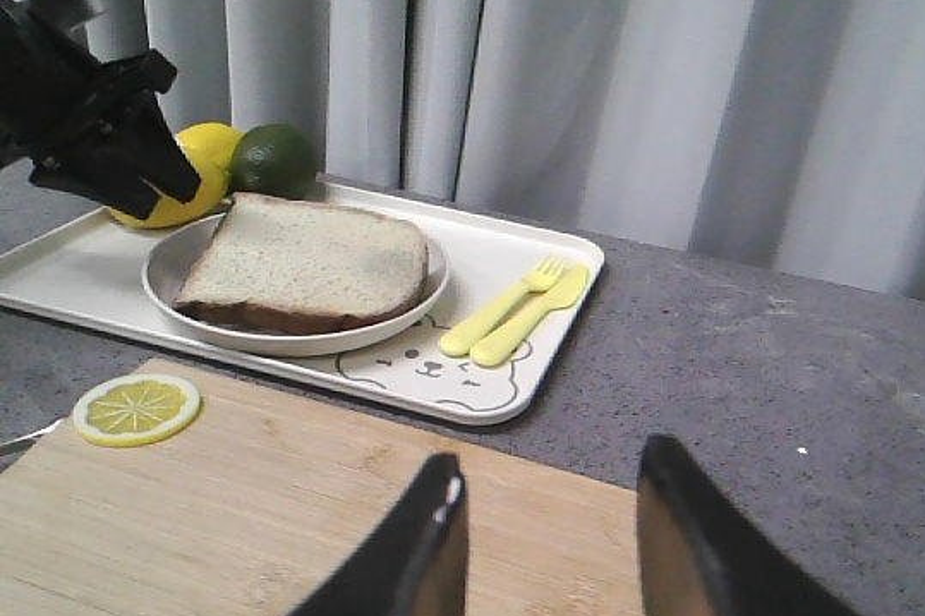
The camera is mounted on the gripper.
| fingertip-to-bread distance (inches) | 17.6 |
